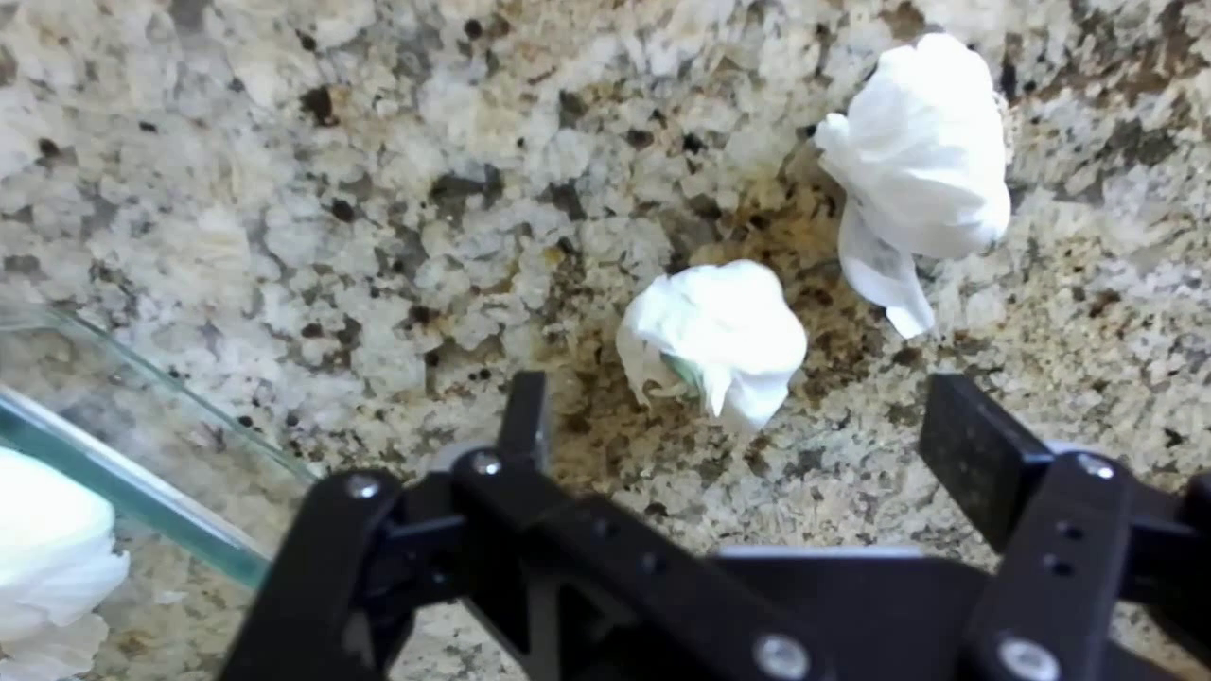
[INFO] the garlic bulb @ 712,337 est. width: 0.050 meters
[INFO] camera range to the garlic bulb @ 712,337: 0.181 meters
